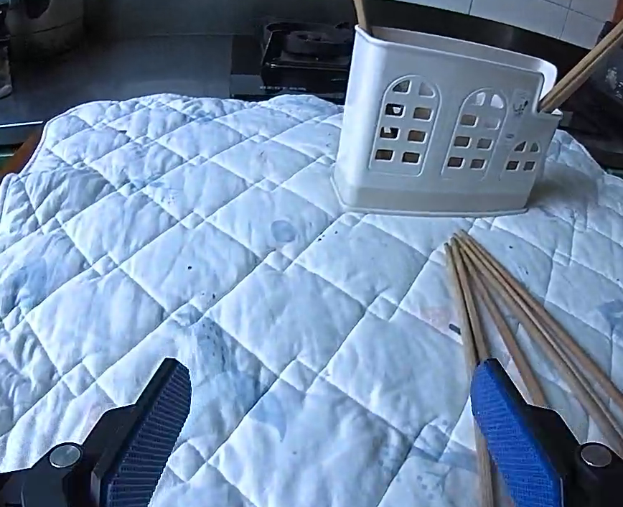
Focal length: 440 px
| depth of the surface at (509,63) | 0.352 m |
| extra depth of the surface at (245,273) over the surface at (285,351) | 0.046 m |
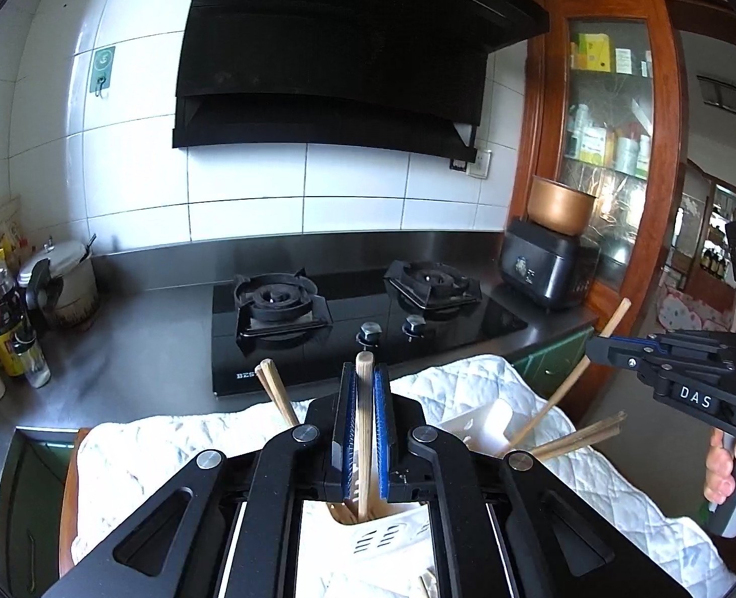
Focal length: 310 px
| depth of the surface at (502,313) | 0.798 m |
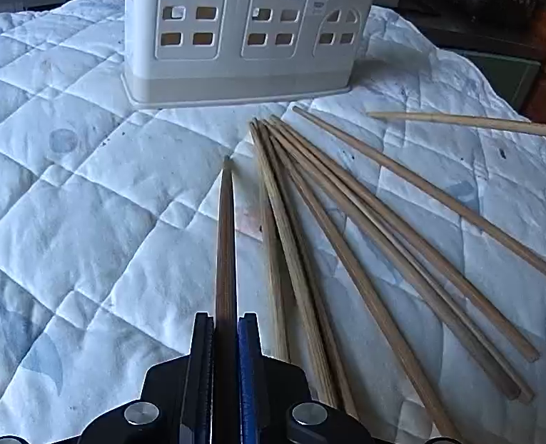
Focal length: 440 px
| depth of the surface at (345,182) | 0.277 m |
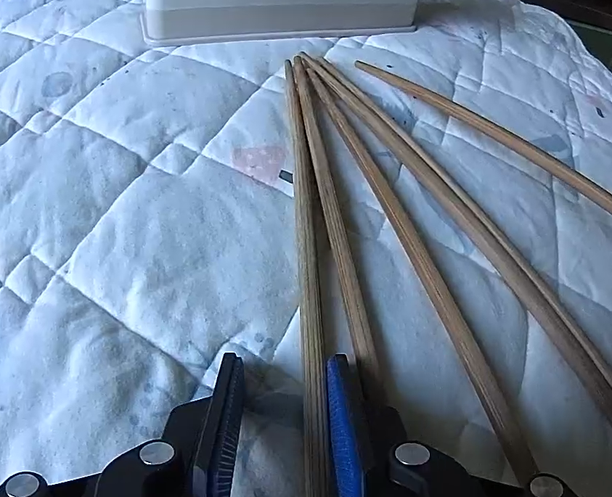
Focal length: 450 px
| depth of the surface at (592,496) | 0.109 m |
